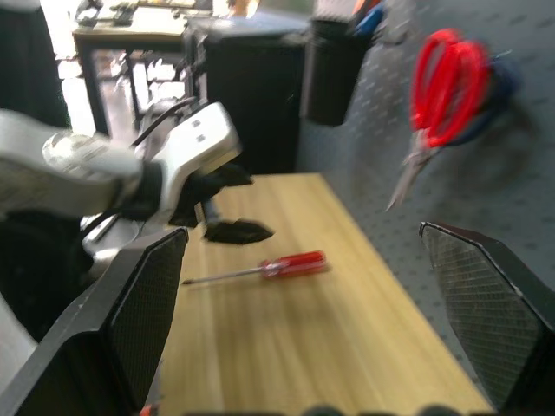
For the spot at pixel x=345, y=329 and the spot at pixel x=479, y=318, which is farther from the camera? the spot at pixel x=345, y=329
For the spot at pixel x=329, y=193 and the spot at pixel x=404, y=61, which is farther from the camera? the spot at pixel x=329, y=193
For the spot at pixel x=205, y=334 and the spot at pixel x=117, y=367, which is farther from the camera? the spot at pixel x=205, y=334
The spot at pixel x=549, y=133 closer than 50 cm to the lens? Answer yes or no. yes
